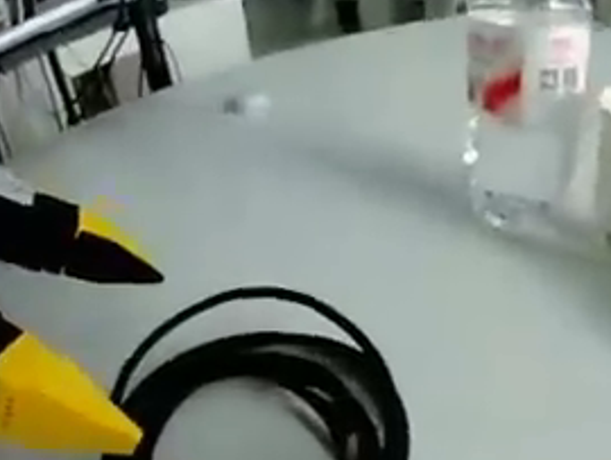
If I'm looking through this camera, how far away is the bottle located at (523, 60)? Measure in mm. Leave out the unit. 185
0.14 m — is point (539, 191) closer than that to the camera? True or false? False
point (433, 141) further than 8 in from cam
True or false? True
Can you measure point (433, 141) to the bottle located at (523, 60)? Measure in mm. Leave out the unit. 156
